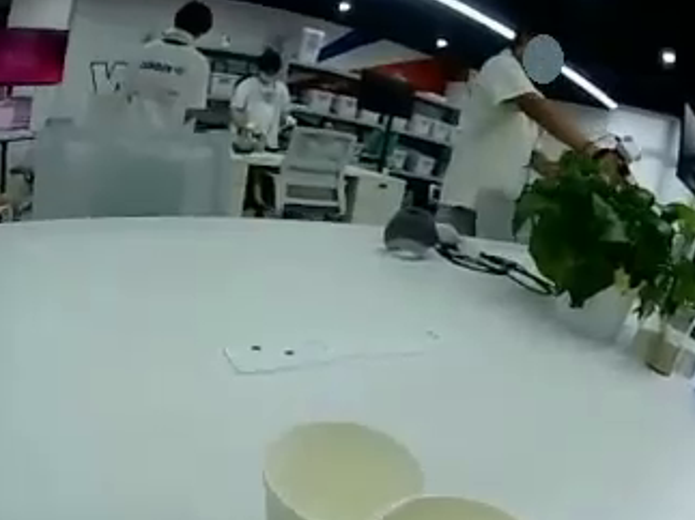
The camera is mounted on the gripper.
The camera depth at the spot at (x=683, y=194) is 14.3ft.
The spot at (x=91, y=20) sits 12.6ft from the camera.
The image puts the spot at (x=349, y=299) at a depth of 2.1ft.
